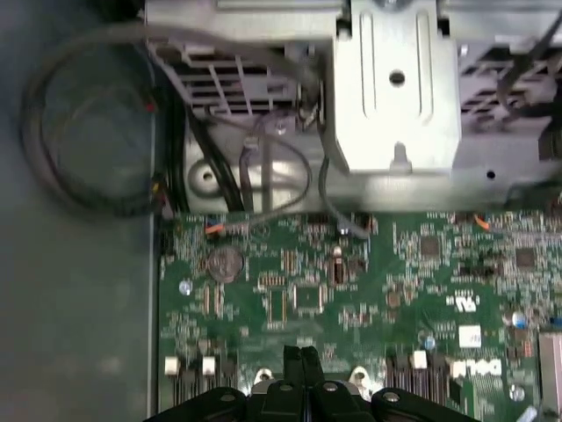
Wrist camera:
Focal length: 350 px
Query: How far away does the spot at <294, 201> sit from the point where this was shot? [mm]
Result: Estimated at 190 mm.
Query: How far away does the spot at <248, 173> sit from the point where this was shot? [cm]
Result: The camera is 22.8 cm from the spot at <248, 173>.
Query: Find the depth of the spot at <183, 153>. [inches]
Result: Roughly 9.0 in from the viewpoint.
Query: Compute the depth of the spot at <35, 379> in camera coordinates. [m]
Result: About 0.106 m from the camera.
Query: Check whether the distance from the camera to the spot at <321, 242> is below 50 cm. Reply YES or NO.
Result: YES
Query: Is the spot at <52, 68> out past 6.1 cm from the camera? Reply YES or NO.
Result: YES
